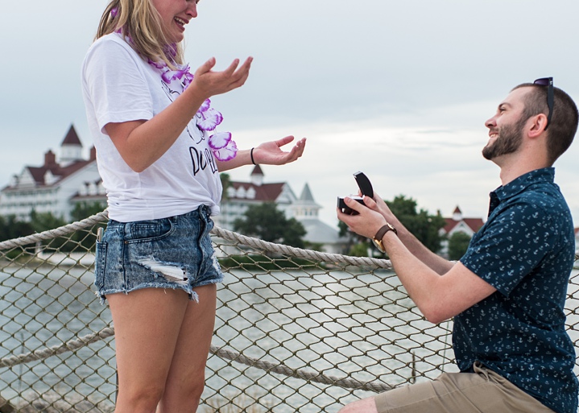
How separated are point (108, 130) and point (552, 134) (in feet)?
3.87

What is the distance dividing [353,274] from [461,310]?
917mm

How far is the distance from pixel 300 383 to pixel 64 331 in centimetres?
752

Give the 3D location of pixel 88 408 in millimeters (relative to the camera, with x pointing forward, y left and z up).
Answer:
(6125, 1514, -1525)

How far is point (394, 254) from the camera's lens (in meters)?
2.06

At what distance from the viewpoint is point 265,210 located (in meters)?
71.1

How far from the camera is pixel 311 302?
3.20 m

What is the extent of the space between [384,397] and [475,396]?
0.24 meters

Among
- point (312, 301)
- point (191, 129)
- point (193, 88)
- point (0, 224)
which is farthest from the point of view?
point (0, 224)

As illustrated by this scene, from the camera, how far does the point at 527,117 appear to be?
2.16 m

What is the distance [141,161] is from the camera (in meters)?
2.11

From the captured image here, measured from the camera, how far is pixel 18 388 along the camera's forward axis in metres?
8.13

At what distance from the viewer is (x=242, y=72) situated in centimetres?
199

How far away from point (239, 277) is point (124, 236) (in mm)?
669

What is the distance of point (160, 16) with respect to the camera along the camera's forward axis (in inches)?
88.1

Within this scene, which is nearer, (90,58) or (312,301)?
(90,58)

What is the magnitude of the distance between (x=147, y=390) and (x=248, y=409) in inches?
133

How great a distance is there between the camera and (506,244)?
1.96 m

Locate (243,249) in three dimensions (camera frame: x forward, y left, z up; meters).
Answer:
(2.91, 0.16, -0.15)

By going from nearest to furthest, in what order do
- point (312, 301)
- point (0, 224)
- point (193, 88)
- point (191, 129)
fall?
point (193, 88) → point (191, 129) → point (312, 301) → point (0, 224)

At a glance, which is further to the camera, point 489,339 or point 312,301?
point 312,301

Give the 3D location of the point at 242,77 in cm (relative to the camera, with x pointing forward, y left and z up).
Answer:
(200, 11, 31)
